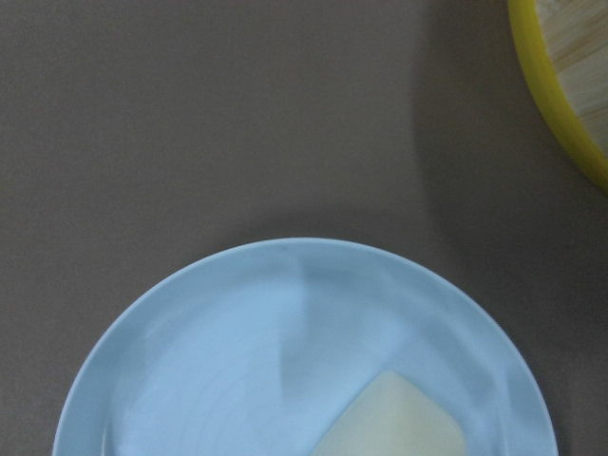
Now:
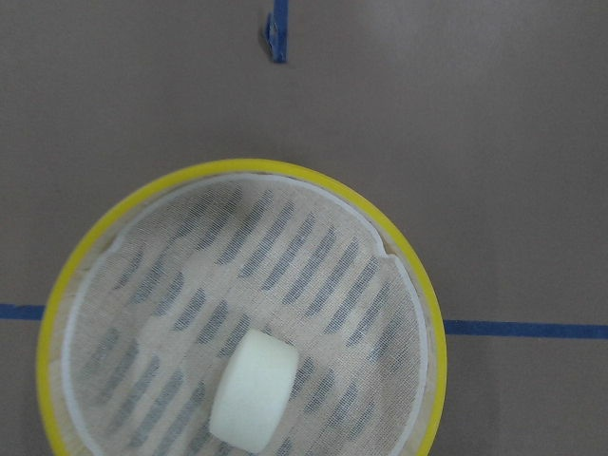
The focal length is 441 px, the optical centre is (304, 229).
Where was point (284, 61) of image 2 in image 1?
out of view
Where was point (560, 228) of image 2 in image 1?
out of view
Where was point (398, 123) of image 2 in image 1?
out of view
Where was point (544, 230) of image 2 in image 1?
out of view
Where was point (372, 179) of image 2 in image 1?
out of view
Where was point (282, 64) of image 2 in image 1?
out of view
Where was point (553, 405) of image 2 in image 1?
out of view
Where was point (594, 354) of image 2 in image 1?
out of view
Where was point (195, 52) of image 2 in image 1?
out of view
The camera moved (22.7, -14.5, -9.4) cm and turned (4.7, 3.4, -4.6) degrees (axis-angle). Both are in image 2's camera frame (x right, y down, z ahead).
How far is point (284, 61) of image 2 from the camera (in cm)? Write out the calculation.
In image 1: out of view, so can't triangulate
Estimated depth ≈ 29.4 cm
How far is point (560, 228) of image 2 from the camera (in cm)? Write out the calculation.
In image 1: out of view, so can't triangulate
Estimated depth ≈ 30.0 cm
